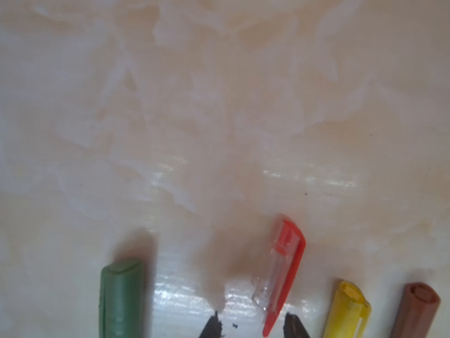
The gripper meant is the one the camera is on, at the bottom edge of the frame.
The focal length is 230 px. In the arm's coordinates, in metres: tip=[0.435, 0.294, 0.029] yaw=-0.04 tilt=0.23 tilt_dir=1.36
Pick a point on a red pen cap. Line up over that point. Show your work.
Red pen cap: pixel (279, 282)
Going straight down, the gripper lands at: (248, 309)
Error right in the image ≈ 0.014 m
Error up in the image ≈ 0.013 m
Image right, in the arm's axes = (cos(yaw), sin(yaw)) = (cos(-0.04), sin(-0.04)) = (0.999, -0.040)
Image up, in the arm's axes = (-sin(yaw), cos(yaw)) = (0.040, 0.999)
Move = error right × image right + error up × image up = 0.014 × (0.999, -0.040) + 0.013 × (0.040, 0.999) = (0.015, 0.012) m
Target = tip + move = (0.435, 0.294) + (0.015, 0.012) = (0.450, 0.306) m
Length of the move = √(0.015² + 0.012²) = 0.019 m
Already lined up (within 0.02 m)? 0.019 < 0.02, so yes
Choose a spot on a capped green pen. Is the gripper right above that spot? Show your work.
Capped green pen: pixel (121, 322)
Going straight down, the gripper lands at: (248, 309)
Error right in the image ≈ -0.050 m
Error up in the image ≈ 0.006 m, after correcting for the viewing angle (in raw pixels, the point is below the landing spot)
Image right, in the arm's axes = (cos(yaw), sin(yaw)) = (cos(-0.04), sin(-0.04)) = (0.999, -0.040)
Image up, in the arm's axes = (-sin(yaw), cos(yaw)) = (0.040, 0.999)
Move = error right × image right + error up × image up = -0.050 × (0.999, -0.040) + 0.006 × (0.040, 0.999) = (-0.050, 0.008) m
Target = tip + move = (0.435, 0.294) + (-0.050, 0.008) = (0.385, 0.302) m
Length of the move = √((-0.050)² + 0.008²) = 0.051 m
Lined up (within 0.02 m)? 0.051 ≥ 0.02, so no
